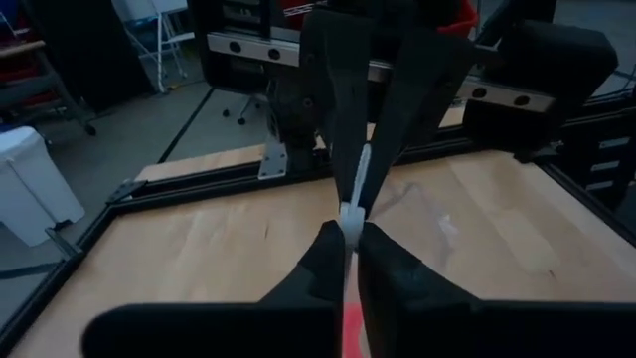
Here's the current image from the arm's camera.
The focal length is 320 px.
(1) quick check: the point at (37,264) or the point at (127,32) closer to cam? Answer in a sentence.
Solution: The point at (37,264) is closest.
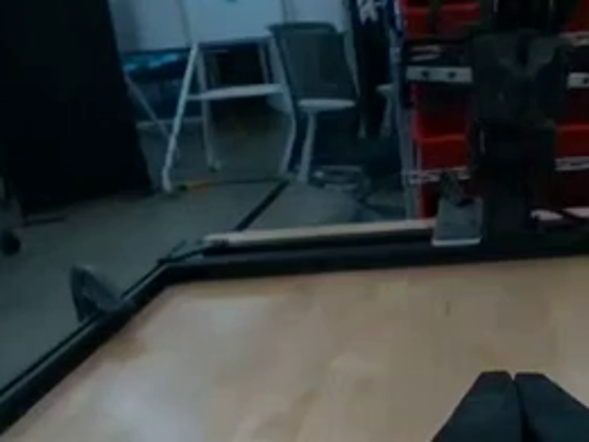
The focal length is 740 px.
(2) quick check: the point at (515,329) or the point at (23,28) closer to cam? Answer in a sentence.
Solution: The point at (515,329) is closest.
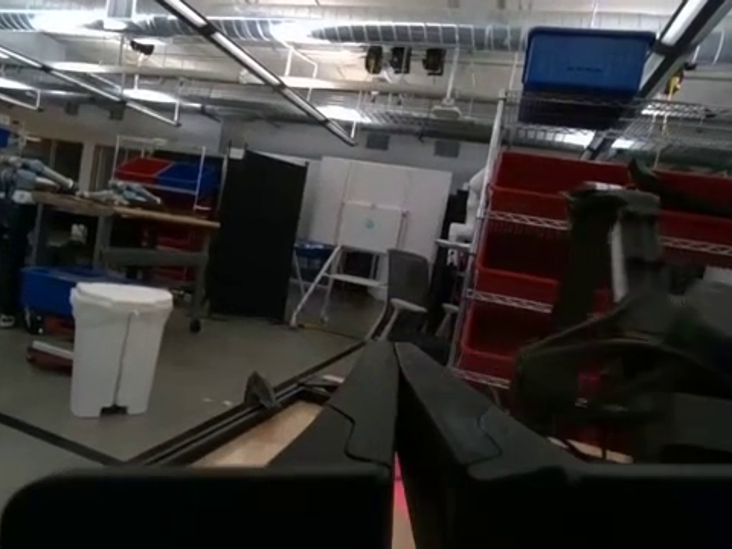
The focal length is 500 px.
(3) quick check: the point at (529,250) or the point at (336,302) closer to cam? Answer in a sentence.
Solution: The point at (529,250) is closest.
